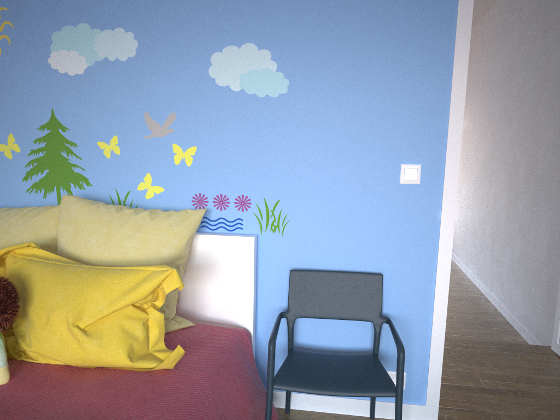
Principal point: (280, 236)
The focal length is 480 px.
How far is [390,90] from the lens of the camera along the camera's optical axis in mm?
1941

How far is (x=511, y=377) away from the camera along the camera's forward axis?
8.53 ft

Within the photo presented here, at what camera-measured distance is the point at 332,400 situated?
219cm

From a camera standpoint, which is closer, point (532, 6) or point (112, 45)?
point (112, 45)

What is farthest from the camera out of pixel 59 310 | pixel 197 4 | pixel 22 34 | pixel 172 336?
pixel 22 34

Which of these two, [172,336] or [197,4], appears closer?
[172,336]

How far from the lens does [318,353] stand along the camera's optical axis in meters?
2.05

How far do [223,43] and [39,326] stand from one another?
4.26 ft

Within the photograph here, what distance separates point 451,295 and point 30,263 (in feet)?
14.4

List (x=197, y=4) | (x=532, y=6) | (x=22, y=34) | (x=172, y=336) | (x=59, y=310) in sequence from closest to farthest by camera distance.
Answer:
(x=59, y=310), (x=172, y=336), (x=197, y=4), (x=22, y=34), (x=532, y=6)

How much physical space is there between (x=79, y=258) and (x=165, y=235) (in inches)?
12.9

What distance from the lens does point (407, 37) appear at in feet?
6.23

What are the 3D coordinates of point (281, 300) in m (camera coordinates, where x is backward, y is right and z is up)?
(-2.16, 0.01, -0.28)

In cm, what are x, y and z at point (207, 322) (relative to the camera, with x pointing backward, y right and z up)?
(-214, -32, -38)

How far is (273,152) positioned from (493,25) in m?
4.51

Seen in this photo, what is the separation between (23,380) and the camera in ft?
4.74

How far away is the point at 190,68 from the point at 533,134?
10.2ft

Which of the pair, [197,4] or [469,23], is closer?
[469,23]

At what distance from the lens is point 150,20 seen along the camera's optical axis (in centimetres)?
204

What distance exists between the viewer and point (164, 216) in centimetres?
195

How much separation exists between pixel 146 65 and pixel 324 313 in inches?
51.2

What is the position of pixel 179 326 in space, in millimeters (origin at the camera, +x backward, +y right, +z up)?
(-1887, -393, -351)

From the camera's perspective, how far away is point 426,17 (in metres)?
1.88
